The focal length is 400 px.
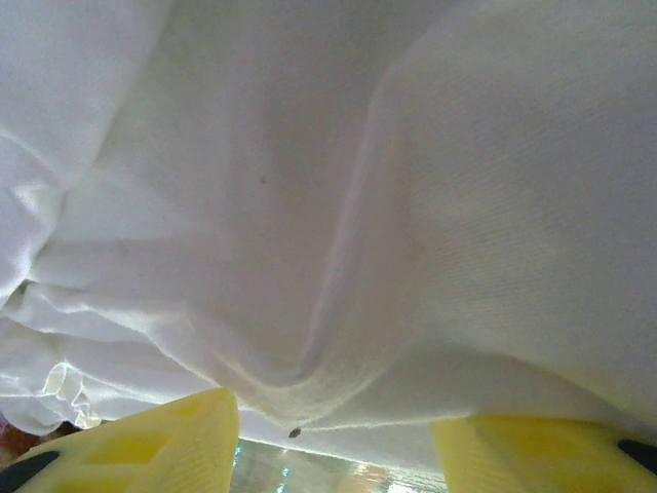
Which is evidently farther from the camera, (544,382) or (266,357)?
(266,357)

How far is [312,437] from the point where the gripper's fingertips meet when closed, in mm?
40

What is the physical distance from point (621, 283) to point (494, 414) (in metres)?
0.032

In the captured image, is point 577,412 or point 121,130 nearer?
point 577,412

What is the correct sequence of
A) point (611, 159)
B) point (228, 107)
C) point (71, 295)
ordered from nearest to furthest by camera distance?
1. point (611, 159)
2. point (228, 107)
3. point (71, 295)

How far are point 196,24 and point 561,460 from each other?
0.102m

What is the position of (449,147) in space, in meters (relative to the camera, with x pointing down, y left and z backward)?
(-0.017, -0.020, -0.068)

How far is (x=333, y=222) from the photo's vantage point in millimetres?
90

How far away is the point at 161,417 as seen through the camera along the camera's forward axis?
75 mm

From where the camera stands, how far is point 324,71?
76 millimetres

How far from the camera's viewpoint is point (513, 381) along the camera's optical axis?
81 mm

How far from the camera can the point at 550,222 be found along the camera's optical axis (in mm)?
67

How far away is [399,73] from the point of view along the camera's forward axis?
69 mm

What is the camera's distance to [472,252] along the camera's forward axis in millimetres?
71

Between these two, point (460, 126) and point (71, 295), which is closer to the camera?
point (460, 126)

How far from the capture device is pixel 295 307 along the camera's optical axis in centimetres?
10.3

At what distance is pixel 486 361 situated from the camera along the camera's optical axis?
0.083 meters

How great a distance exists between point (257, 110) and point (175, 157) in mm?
30

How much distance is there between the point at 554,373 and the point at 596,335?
0.044 ft

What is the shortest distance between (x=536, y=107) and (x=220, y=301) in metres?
0.089

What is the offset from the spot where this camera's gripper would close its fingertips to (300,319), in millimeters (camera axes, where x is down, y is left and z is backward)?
(-18, 10, -10)

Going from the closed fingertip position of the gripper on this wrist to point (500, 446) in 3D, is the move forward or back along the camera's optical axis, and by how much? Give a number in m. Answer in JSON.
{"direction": "back", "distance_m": 0.029}

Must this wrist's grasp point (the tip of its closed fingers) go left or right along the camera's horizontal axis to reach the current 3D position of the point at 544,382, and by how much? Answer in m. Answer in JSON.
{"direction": "right", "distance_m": 0.041}

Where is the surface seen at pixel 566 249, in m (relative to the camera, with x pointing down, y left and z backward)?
(0.000, -0.040, -0.067)

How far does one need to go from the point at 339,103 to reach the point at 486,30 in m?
0.029

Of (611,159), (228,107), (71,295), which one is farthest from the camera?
(71,295)

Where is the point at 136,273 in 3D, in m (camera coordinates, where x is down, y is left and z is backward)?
(0.008, 0.062, -0.126)
